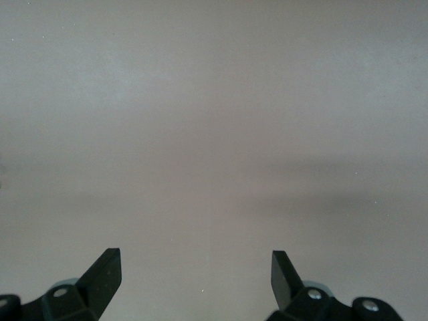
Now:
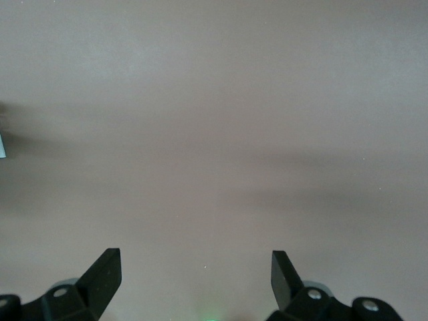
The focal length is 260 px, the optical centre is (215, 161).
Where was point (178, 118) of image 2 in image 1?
[167, 142]
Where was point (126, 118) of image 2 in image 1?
[115, 145]
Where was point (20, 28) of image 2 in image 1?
[11, 63]
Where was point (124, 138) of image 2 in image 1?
[114, 164]
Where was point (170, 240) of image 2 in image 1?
[165, 265]
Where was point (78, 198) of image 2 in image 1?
[71, 226]
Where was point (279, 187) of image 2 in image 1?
[273, 206]
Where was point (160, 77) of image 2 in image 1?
[147, 103]
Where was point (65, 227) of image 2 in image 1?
[59, 256]
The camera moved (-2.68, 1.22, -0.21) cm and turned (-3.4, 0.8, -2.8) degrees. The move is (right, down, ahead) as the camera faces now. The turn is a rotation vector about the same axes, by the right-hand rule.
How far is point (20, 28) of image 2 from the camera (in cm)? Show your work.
Same point in image 1: (11, 63)
Lens distortion: small
With the camera's turn undone = (11, 63) rotated by (3.4, -0.8, 2.8) degrees = (5, 33)
Shift in x = 5 − 20 = -15 px
Pixels from centre = 5 − 215 = -210 px
Depth = (focal length × move right − pixels from centre × move ahead) ÷ shift = (260 × (-2.68) − (-210) × (-0.21)) ÷ (-15) = (-696.8 − 44.1) ÷ (-15) = -740.9 ÷ (-15) = 49.4 cm
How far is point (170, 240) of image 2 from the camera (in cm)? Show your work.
Same point in image 1: (165, 265)
Lens distortion: small
With the camera's turn undone = (165, 265) rotated by (3.4, -0.8, 2.8) degrees = (158, 245)
Shift in x = 158 − 170 = -12 px
Pixels from centre = 158 − 215 = -57 px
Depth = (focal length × move right − pixels from centre × move ahead) ÷ shift = (260 × (-2.68) − (-57) × (-0.21)) ÷ (-12) = (-696.8 − 11.97) ÷ (-12) = -708.77 ÷ (-12) = 59.1 cm
